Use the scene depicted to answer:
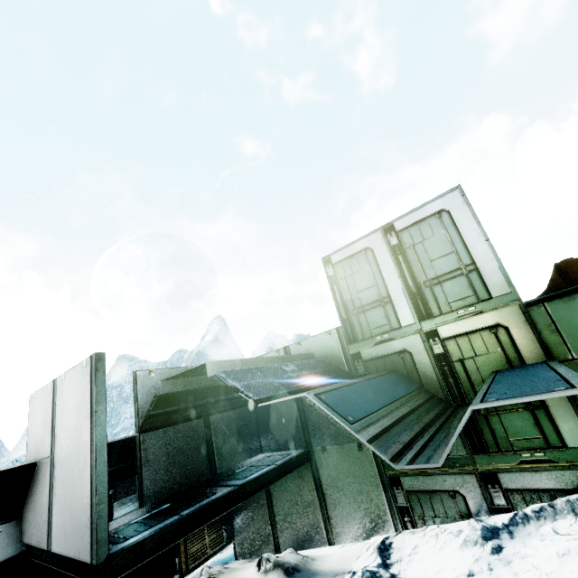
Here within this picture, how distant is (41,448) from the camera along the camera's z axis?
5.48 metres

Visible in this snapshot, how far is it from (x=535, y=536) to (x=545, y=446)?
4.51ft

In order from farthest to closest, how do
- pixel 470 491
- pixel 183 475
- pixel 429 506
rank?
1. pixel 183 475
2. pixel 429 506
3. pixel 470 491

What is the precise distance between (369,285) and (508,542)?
4.88 metres

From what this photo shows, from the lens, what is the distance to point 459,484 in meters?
5.46

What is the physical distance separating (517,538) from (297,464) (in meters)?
4.21

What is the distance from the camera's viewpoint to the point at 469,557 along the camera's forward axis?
13.6ft

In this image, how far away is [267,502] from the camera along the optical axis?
805 centimetres

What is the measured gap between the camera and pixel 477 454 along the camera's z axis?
5348 millimetres

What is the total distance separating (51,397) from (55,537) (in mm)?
2227

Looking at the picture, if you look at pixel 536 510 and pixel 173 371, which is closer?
pixel 536 510

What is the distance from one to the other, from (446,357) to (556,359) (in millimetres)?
1665

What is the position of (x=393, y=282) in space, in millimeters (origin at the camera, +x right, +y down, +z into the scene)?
(2421, -157, 6707)

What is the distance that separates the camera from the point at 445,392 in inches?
228

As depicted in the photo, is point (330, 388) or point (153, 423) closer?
point (330, 388)

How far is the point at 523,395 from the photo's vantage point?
102 inches

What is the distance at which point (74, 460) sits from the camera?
445 cm

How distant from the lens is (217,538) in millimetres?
8289

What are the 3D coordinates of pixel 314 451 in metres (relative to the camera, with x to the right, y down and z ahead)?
(0.66, 4.14, 7.38)

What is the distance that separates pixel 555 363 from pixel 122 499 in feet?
30.4

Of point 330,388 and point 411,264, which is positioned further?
point 411,264

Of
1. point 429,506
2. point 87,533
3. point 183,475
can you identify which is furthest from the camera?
point 183,475

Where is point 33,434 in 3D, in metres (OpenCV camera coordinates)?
(-5.17, 2.96, 5.86)
